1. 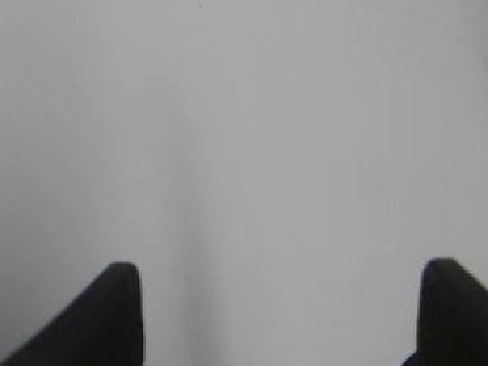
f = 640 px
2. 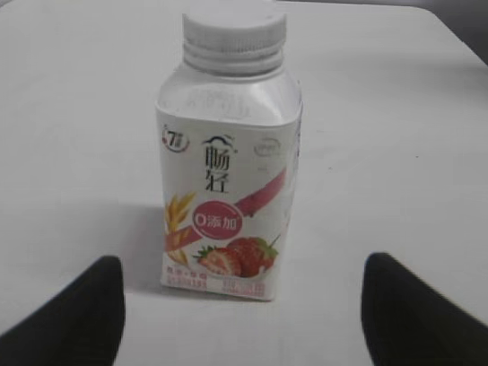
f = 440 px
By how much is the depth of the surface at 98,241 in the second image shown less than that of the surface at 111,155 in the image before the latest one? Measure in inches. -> 5.0 in
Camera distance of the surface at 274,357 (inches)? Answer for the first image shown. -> approximately 12.7 in
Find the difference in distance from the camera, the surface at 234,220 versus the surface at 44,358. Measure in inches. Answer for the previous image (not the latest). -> approximately 10.2 in
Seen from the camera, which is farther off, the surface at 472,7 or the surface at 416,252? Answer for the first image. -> the surface at 472,7
